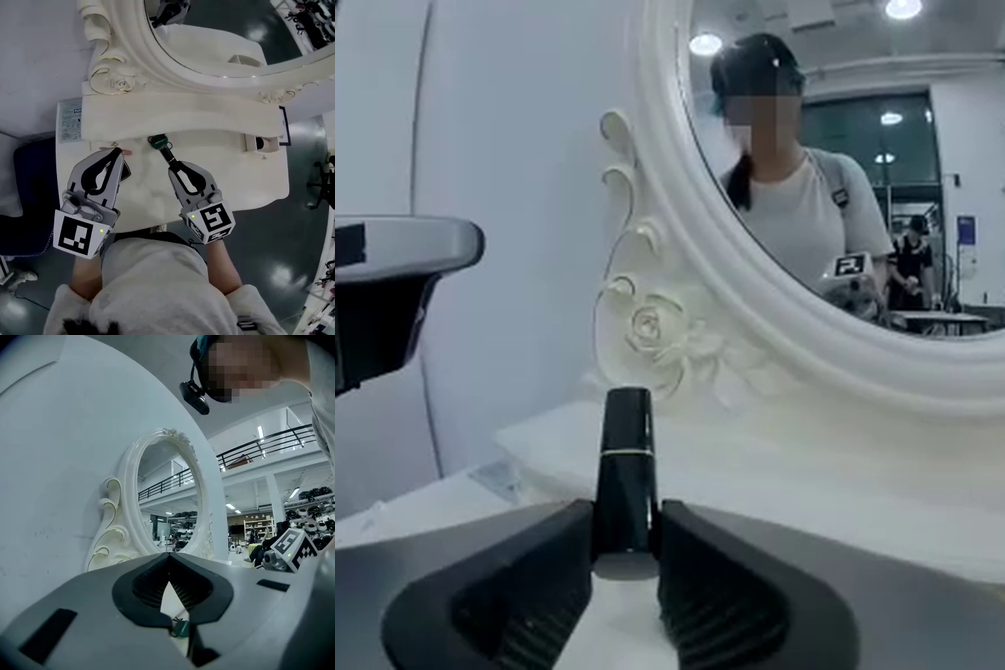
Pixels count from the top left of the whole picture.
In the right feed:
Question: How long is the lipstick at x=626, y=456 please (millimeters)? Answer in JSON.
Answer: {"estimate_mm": 67}

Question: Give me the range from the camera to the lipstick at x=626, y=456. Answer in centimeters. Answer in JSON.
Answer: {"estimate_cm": 11.5}

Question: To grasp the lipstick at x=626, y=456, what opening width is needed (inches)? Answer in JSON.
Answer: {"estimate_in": 0.8}

